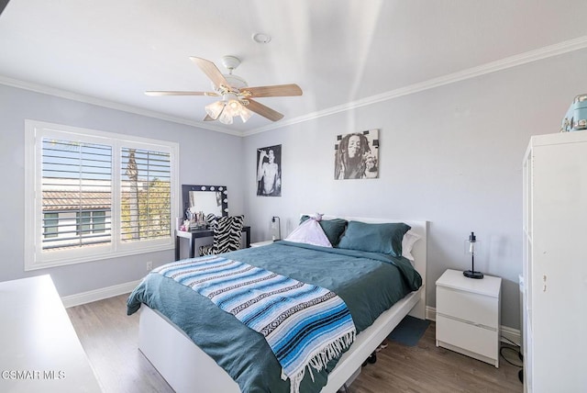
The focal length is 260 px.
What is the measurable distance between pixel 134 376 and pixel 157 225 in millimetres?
2264

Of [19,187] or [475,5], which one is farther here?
[19,187]

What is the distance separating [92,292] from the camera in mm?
3258

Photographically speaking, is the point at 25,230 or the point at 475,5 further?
the point at 25,230

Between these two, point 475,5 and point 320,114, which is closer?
point 475,5

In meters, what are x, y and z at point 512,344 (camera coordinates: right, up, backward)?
(1.95, -1.32, -2.33)

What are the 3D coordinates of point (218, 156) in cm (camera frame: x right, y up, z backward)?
(-131, 70, -457)

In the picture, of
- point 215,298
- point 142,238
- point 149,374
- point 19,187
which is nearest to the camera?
point 215,298

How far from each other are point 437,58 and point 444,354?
2.56m

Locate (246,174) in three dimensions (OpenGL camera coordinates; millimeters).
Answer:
(-888, 422, -4922)

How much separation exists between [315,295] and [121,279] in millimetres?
3110

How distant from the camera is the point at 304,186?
4.01 m

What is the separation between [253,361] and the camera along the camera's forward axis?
47.3 inches

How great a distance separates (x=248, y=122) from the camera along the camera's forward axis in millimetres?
4312

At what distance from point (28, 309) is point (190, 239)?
256cm

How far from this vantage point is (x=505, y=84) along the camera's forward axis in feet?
7.80

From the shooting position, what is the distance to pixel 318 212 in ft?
12.5

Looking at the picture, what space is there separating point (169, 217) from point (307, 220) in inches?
83.3

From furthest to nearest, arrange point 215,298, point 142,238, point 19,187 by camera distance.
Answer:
point 142,238
point 19,187
point 215,298

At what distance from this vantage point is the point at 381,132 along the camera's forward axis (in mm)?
3182

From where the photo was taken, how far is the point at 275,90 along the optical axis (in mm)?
2029

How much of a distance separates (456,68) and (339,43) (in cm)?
125

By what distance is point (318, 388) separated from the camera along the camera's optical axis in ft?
4.25
